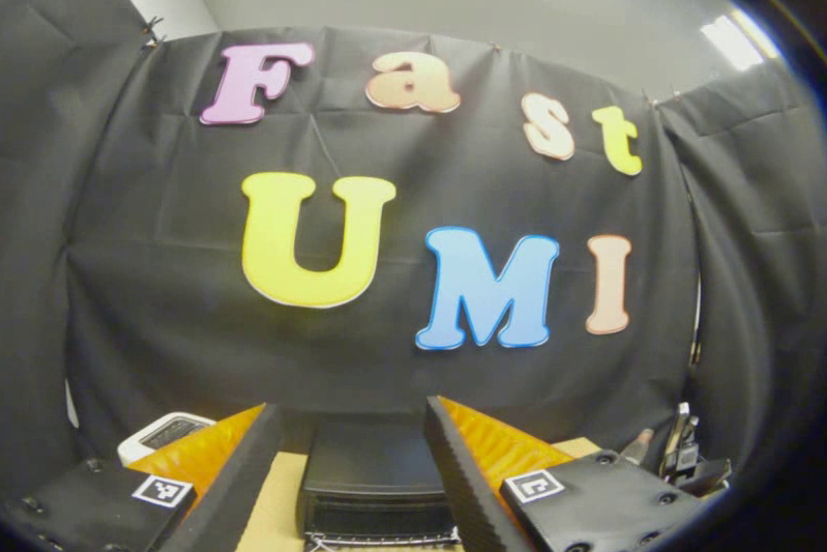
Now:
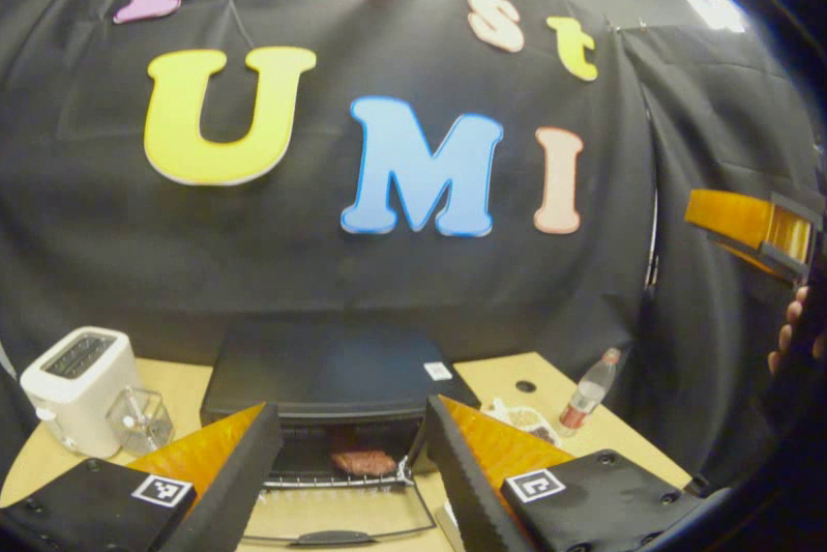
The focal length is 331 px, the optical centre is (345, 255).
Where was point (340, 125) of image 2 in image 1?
[417, 255]
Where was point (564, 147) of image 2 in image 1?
[614, 252]
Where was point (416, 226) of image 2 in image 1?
[481, 341]
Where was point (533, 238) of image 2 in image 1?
[585, 340]
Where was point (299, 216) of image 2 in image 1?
[379, 334]
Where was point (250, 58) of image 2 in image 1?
[337, 187]
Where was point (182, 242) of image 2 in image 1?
[274, 351]
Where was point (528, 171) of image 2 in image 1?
[581, 280]
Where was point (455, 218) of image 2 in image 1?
[516, 332]
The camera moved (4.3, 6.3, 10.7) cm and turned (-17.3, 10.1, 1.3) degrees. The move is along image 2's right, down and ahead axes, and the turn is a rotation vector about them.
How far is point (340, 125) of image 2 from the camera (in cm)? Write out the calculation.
Same point in image 1: (417, 255)
Lens distortion: too large to triangulate
Depth ≈ 61.8 cm
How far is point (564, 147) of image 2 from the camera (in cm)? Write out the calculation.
Same point in image 1: (614, 252)
Lens distortion: too large to triangulate
Depth ≈ 70.7 cm
